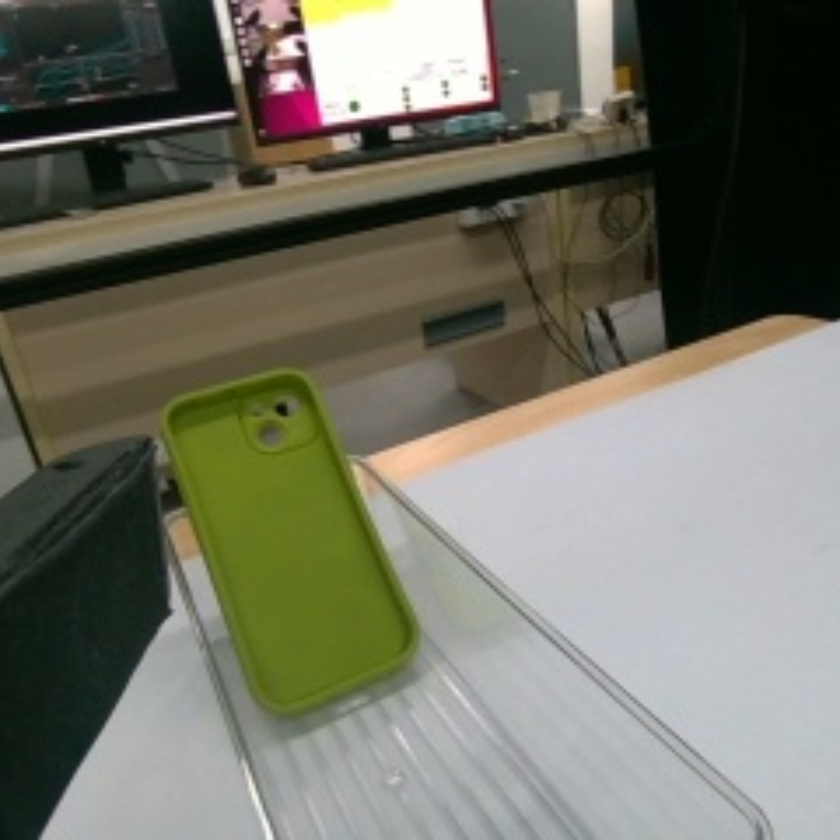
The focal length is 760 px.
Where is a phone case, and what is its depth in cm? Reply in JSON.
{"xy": [320, 621], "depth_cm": 33.2}
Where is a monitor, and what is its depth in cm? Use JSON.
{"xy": [358, 64], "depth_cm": 179.0}
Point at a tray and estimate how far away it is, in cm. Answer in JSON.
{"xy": [495, 743], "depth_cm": 29.2}
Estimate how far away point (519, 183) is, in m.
1.310
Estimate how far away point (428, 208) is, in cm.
124.5
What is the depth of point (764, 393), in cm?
55.3
